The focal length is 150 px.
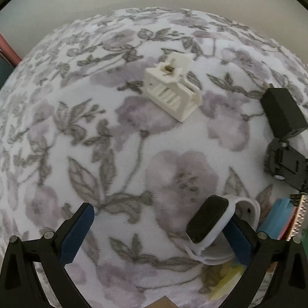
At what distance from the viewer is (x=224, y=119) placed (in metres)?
0.13

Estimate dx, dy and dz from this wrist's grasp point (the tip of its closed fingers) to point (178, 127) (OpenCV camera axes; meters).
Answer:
(0.023, -0.067, 0.002)

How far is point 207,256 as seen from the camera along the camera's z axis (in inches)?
3.03

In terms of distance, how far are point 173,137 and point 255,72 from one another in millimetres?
155

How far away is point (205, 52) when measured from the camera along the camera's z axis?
0.15 m

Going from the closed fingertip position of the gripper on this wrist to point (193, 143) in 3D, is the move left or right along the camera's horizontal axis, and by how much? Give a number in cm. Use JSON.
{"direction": "right", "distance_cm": 3.5}

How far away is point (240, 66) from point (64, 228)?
24.9 cm

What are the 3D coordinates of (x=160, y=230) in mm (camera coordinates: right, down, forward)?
(6, 63, 108)

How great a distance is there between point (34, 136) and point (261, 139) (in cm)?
28.2

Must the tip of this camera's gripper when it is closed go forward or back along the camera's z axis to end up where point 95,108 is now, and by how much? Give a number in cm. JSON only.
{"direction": "forward", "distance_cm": 2.0}

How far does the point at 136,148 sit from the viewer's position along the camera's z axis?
0.13 meters

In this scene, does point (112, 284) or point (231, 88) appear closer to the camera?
point (112, 284)

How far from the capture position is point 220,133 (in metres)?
0.12

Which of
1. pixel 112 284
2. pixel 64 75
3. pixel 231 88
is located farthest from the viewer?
pixel 64 75

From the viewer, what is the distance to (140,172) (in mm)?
123

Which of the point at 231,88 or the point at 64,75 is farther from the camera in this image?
the point at 64,75

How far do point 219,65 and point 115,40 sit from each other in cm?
17.7

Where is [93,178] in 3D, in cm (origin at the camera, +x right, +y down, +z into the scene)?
(-5.7, 2.3, 12.7)

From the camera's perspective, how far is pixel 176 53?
9.9cm

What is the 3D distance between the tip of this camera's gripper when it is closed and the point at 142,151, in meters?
0.04

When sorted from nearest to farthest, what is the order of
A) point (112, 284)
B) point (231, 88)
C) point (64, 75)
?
point (112, 284), point (231, 88), point (64, 75)

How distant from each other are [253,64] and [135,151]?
20.2 centimetres

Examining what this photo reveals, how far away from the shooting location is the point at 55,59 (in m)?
0.21

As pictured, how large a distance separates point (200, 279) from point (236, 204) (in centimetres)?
7.7

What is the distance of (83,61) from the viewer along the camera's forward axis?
185mm

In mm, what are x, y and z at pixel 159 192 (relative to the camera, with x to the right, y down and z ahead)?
(5, 32, 117)
